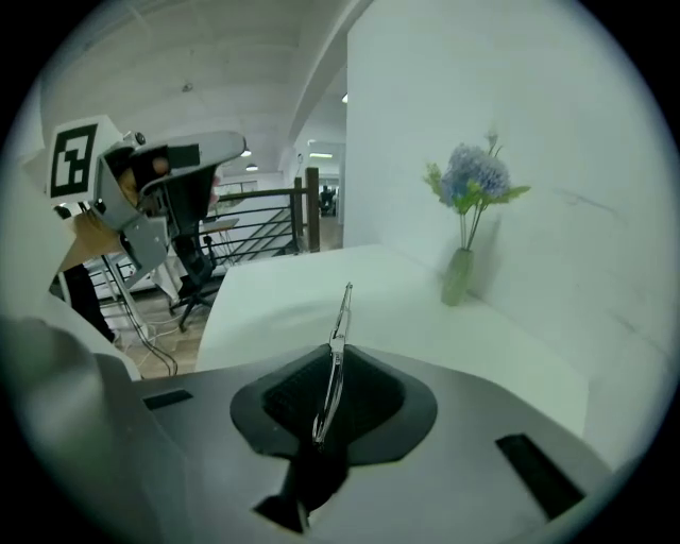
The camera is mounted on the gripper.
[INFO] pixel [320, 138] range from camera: 326.3 centimeters
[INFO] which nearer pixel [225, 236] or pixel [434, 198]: Pixel [434, 198]
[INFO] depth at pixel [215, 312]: 28.4 centimeters
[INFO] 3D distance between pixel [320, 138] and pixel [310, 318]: 436.8 centimeters
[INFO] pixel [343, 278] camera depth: 41.9 centimeters
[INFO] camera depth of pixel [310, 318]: 29.1 centimeters
